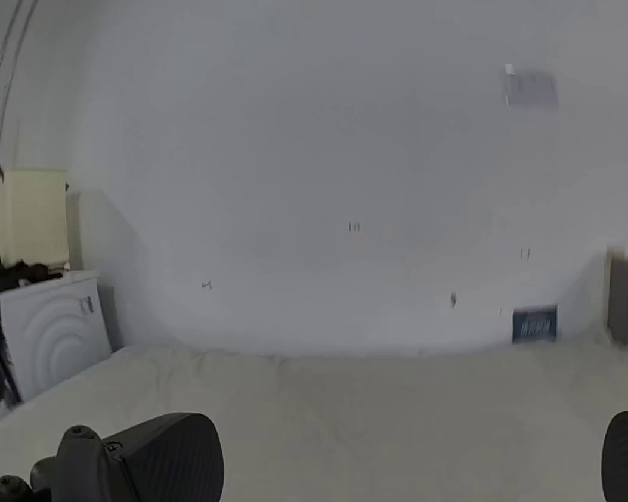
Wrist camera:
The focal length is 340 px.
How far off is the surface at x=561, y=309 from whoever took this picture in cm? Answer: 100.6 cm
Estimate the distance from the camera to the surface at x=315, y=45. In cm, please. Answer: 119.3 cm
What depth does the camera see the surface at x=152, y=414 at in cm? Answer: 83.5 cm
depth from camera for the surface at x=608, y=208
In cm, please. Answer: 91.6 cm
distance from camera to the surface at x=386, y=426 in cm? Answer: 70.3 cm
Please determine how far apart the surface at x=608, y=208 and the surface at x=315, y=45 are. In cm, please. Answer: 131.5 cm
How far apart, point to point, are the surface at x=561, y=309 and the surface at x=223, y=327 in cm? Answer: 135.5 cm
